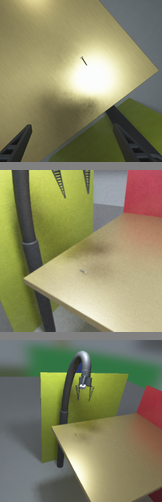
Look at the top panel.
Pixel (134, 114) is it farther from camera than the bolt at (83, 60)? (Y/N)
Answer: Y
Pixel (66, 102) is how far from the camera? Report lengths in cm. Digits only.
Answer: 39.8
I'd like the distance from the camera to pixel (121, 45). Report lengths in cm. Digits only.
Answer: 38.2
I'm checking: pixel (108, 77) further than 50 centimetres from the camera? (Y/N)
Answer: N
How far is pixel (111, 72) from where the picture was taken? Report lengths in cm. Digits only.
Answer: 38.8
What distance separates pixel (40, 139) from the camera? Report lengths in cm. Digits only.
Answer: 40.8
